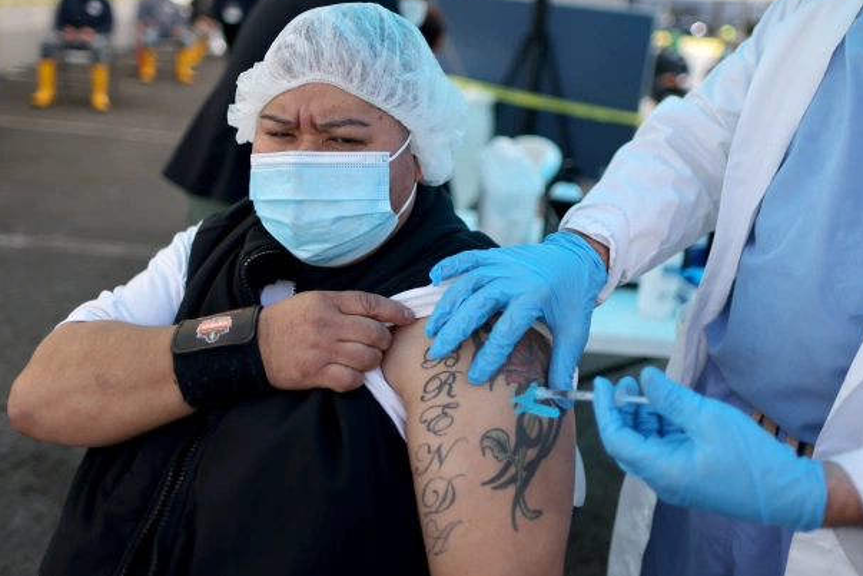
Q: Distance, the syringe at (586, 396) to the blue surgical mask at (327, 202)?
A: ~328mm.
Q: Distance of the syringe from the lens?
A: ~808mm.
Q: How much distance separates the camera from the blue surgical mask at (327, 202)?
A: ~957mm.
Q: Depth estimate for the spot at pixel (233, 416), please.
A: ~894mm.
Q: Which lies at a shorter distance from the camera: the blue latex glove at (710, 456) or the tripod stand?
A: The blue latex glove.
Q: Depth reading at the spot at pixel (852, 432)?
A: ~848mm.
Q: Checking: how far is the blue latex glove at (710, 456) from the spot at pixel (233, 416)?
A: ~436mm.
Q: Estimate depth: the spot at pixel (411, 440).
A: ~868mm.
